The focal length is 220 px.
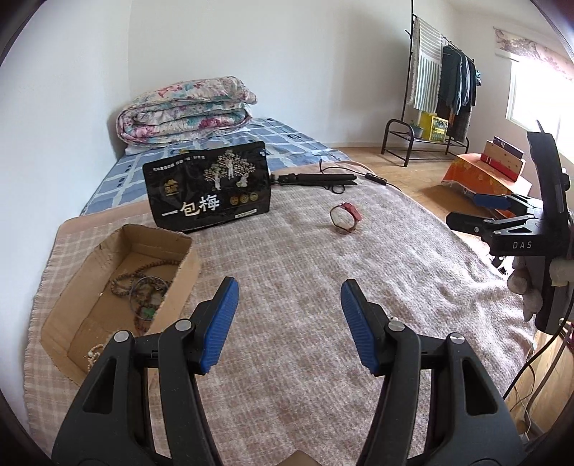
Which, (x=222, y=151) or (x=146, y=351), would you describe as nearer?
(x=146, y=351)

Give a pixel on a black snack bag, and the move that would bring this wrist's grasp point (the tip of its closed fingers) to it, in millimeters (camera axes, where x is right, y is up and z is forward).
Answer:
(208, 186), offset (-148, 107, 259)

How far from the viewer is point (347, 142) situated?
6.619 ft

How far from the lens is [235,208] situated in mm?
424

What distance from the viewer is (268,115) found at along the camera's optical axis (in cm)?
157.8

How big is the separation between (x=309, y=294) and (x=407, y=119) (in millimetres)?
2158

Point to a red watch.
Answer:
[346,217]

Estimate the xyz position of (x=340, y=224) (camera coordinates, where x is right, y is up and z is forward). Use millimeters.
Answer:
(106, 3, 437)

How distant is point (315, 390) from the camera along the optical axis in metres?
0.19

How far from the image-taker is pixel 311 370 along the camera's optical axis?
0.704ft

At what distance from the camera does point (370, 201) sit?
52.3 centimetres

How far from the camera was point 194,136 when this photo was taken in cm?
101.0

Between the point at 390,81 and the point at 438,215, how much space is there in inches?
61.64

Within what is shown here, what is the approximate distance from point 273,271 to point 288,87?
1631mm

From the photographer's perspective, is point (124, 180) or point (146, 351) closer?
point (146, 351)

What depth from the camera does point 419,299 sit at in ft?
0.95

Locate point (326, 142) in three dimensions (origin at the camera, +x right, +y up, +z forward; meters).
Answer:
(0.361, 0.778, 1.933)

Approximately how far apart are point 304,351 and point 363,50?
2255mm

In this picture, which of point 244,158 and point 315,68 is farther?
point 315,68

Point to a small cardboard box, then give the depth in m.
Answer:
(107, 272), 0.276 m
